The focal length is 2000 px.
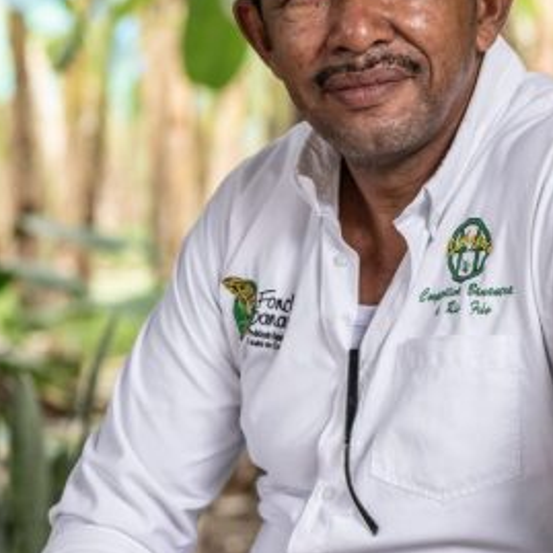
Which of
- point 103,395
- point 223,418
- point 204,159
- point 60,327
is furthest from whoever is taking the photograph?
point 204,159

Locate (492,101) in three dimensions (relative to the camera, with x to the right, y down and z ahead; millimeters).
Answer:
(253, -205, 2354)

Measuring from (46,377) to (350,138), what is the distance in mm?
2832

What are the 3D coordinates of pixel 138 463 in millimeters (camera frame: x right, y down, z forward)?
(-175, 237, 2540)

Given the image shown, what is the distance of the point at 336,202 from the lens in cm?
247

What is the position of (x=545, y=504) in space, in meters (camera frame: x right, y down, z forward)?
(0.30, 0.25, 2.20)

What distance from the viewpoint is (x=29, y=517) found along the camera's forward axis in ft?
13.2

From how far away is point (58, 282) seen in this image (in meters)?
6.00

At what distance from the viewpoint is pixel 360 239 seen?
96.0 inches

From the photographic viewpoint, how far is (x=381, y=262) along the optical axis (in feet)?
7.88

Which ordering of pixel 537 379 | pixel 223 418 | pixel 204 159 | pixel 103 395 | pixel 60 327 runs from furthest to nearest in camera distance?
pixel 204 159
pixel 103 395
pixel 60 327
pixel 223 418
pixel 537 379

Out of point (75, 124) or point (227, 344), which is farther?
point (75, 124)

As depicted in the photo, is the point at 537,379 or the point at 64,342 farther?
the point at 64,342

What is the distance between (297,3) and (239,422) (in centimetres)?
55

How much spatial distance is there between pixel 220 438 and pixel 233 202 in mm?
305

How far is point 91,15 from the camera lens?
17.5ft

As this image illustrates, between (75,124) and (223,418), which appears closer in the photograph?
(223,418)

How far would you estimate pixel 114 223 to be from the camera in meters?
18.9

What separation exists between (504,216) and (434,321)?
0.14 meters

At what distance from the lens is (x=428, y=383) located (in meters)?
2.20

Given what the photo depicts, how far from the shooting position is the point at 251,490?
7.16 m

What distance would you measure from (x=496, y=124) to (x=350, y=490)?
0.46m

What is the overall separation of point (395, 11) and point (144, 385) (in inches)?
23.3
